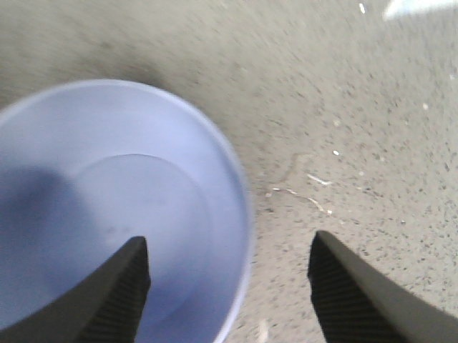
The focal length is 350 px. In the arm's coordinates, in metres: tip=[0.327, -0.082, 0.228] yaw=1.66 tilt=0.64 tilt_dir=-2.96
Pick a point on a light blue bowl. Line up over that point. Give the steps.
Light blue bowl: at (110, 161)
Where the gripper would land: (239, 260)
Offset right in the picture ≈ -0.085 m
Offset up in the picture ≈ 0.065 m
Picture right, in the arm's axes = (cos(yaw), sin(yaw)) = (cos(1.66), sin(1.66)) = (-0.089, 0.996)
Picture up, in the arm's axes = (-sin(yaw), cos(yaw)) = (-0.996, -0.089)
Move = offset right × picture right + offset up × picture up = -0.085 × (-0.089, 0.996) + 0.065 × (-0.996, -0.089) = (-0.057, -0.090) m
Target = tip + move = (0.327, -0.082) + (-0.057, -0.090) = (0.270, -0.172) m
Length of the move = √((-0.057)² + (-0.090)²) = 0.107 m
Lined up before the move (within 0.02 m)? 0.107 ≥ 0.02, so no
